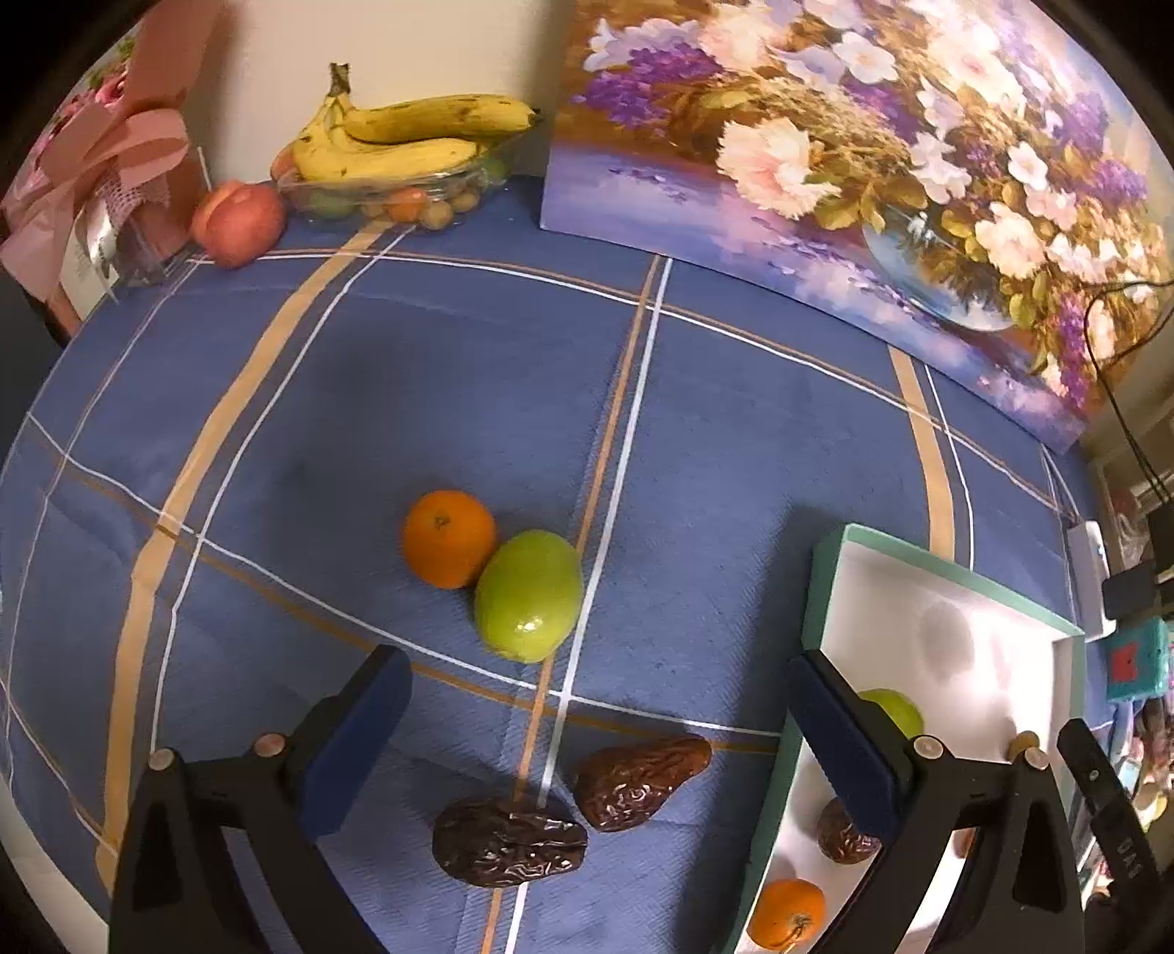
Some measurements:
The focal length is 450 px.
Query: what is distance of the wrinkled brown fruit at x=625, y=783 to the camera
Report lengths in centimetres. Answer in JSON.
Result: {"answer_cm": 13.4}
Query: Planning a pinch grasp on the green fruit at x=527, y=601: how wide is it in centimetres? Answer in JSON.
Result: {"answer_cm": 3.7}
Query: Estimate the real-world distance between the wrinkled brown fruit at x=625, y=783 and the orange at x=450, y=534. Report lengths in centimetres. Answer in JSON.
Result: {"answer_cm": 10.8}
